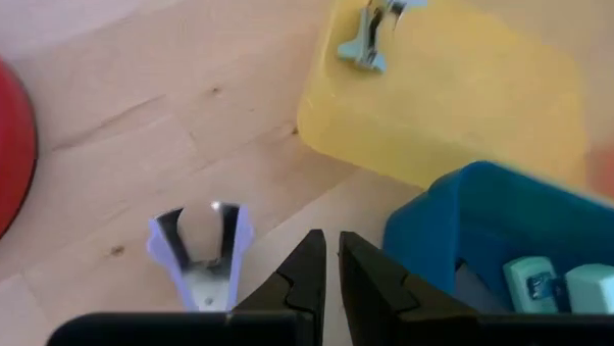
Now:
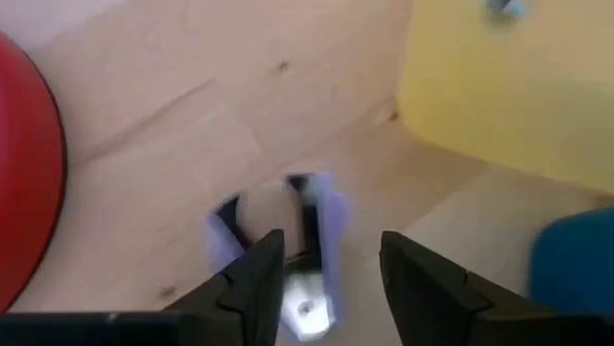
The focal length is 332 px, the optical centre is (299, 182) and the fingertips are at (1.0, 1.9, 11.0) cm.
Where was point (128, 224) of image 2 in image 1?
[86, 198]
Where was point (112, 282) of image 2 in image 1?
[72, 242]
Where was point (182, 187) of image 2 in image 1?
[132, 173]
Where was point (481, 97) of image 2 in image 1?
[355, 124]
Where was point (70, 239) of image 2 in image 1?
[37, 208]
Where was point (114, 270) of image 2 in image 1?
[74, 233]
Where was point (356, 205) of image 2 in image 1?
[262, 193]
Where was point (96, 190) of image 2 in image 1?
[61, 172]
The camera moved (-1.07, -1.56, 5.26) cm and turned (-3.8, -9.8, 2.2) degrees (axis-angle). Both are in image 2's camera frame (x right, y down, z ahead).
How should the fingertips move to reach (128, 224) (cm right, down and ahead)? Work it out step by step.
In image 1: (86, 198)
Lens distortion: small
Without the rotation = (86, 198) rotated by (3.8, 9.8, -2.2) degrees = (159, 182)
Disparity in y = 182 − 224 = -42 px
Pixels from centre = 182 − 182 = 0 px
Depth = (focal length × move down − pixels from centre × move ahead) ÷ disparity = (332 × (-1.56) − 0 × 5.26) ÷ (-42) = (-517.92 − 0) ÷ (-42) = -517.92 ÷ (-42) = 12.3 cm
Right of the camera = (x − centre x) × depth ÷ focal length = (128 − 299) × 12.3 ÷ 332 = -6.3 cm
Down from the camera = (y − centre y) × depth ÷ focal length = (224 − 182) × 12.3 ÷ 332 = 1.6 cm
Offset = (right, down, depth) − fingertips = (-6.3, 1.6, 12.3) − (1.0, 1.9, 11.0) = (-7.3, -0.3, 1.3) cm
Between the fingers? no
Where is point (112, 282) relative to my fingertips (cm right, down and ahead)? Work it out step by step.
In image 1: (72, 242)
Lens distortion: small
Without the rotation = (72, 242) rotated by (3.8, 9.8, -2.2) degrees = (151, 222)
Disparity in y = 222 − 282 = -60 px
Pixels from centre = 222 − 182 = 40 px
Depth = (focal length × move down − pixels from centre × move ahead) ÷ disparity = (332 × (-1.56) − 40 × 5.26) ÷ (-60) = (-517.92 − 210.4) ÷ (-60) = -728.32 ÷ (-60) = 12.1 cm
Right of the camera = (x − centre x) × depth ÷ focal length = (112 − 299) × 12.1 ÷ 332 = -6.8 cm
Down from the camera = (y − centre y) × depth ÷ focal length = (282 − 182) × 12.1 ÷ 332 = 3.6 cm
Offset = (right, down, depth) − fingertips = (-6.8, 3.6, 12.1) − (1.0, 1.9, 11.0) = (-7.8, 1.7, 1.1) cm
Between the fingers? no
